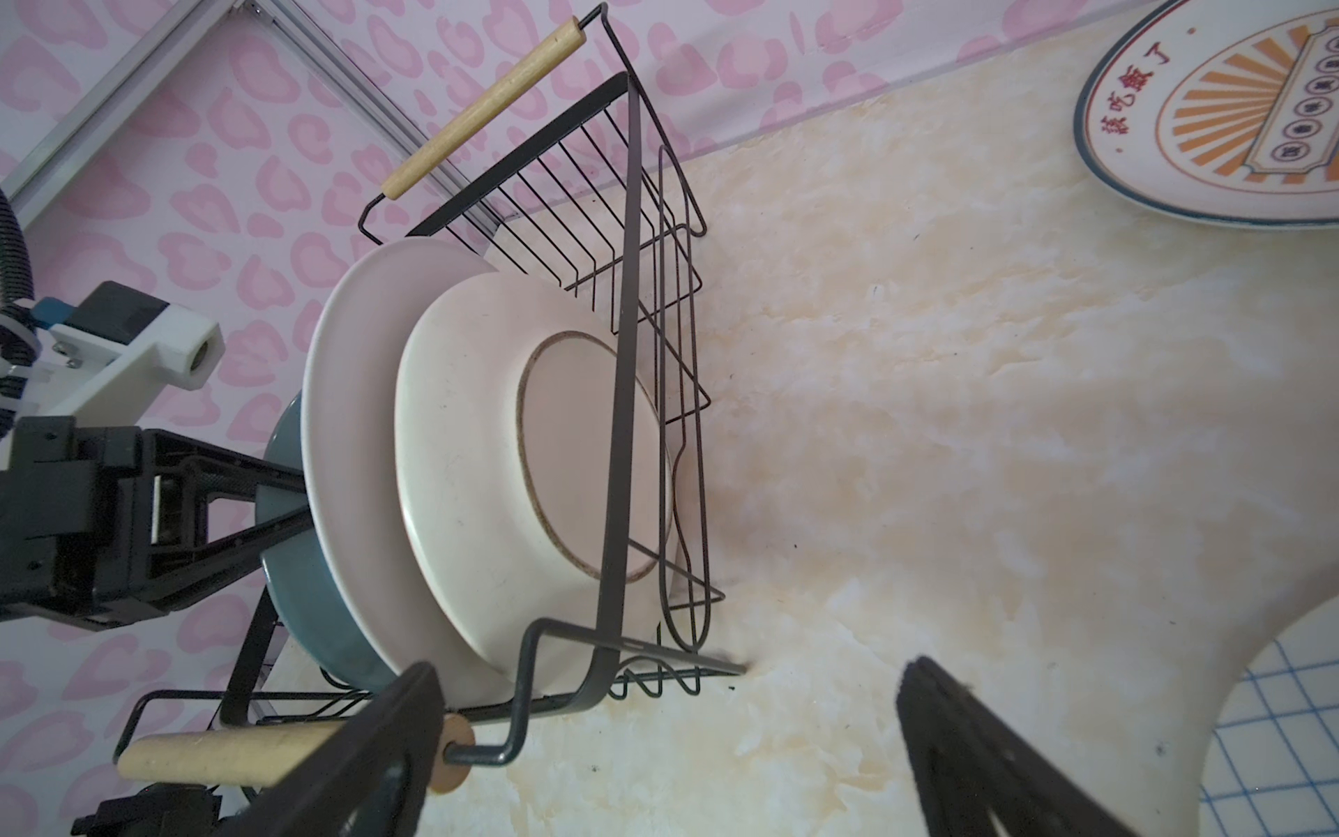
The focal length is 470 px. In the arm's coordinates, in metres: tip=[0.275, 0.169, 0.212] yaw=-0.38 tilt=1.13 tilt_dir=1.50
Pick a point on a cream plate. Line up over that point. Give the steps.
Cream plate: pixel (504, 390)
Where the gripper would land: (878, 721)
Offset right in the image ≈ -0.093 m
Offset up in the image ≈ 0.118 m
Image right, in the arm's axes = (cos(yaw), sin(yaw)) = (cos(-0.38), sin(-0.38)) = (0.929, -0.371)
Image up, in the arm's axes = (-sin(yaw), cos(yaw)) = (0.371, 0.929)
Move = offset right * image right + offset up * image up = -0.093 * (0.929, -0.371) + 0.118 * (0.371, 0.929) = (-0.043, 0.144) m
New position = tip + move = (0.275, 0.169) + (-0.043, 0.144) = (0.232, 0.313) m
Length of the move = sqrt((-0.043)^2 + 0.144^2) = 0.150 m
Lined up before the move (within 0.02 m)? 0.150 >= 0.02, so no
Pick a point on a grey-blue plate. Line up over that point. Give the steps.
Grey-blue plate: pixel (304, 591)
Where the gripper would land: (878, 721)
Offset right in the image ≈ -0.222 m
Offset up in the image ≈ 0.054 m
Image right, in the arm's axes = (cos(yaw), sin(yaw)) = (cos(-0.38), sin(-0.38)) = (0.929, -0.371)
Image up, in the arm's axes = (-sin(yaw), cos(yaw)) = (0.371, 0.929)
Move = offset right * image right + offset up * image up = -0.222 * (0.929, -0.371) + 0.054 * (0.371, 0.929) = (-0.186, 0.133) m
New position = tip + move = (0.275, 0.169) + (-0.186, 0.133) = (0.089, 0.302) m
Length of the move = sqrt((-0.186)^2 + 0.133^2) = 0.229 m
Lined up before the move (within 0.02 m)? 0.229 >= 0.02, so no
